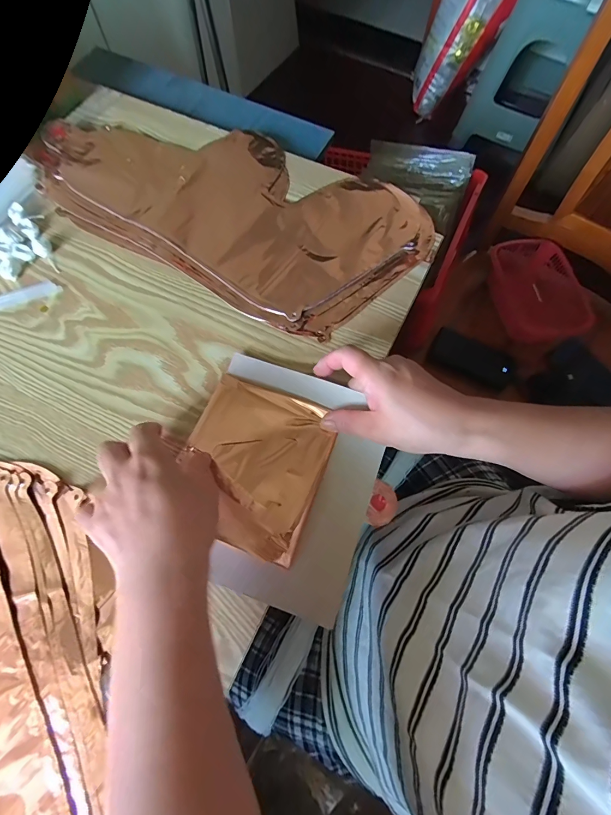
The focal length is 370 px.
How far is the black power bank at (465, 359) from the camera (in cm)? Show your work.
Edge pixels: (431, 342), (514, 378)
True size ≈ 17.1 cm
Apparent size = √((514 - 431)² + (378 - 342)²) = 90 px
Distance = focal length × true size / apparent size = 370 × 17.1 / 90 = 70.3 cm
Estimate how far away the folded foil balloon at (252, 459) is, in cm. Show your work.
Edge pixels: (280, 392), (223, 542)
True size ≈ 13.9 cm
Apparent size = √((280 - 223)² + (542 - 392)²) = 160 px
Distance = focal length × true size / apparent size = 370 × 13.9 / 160 = 32.1 cm
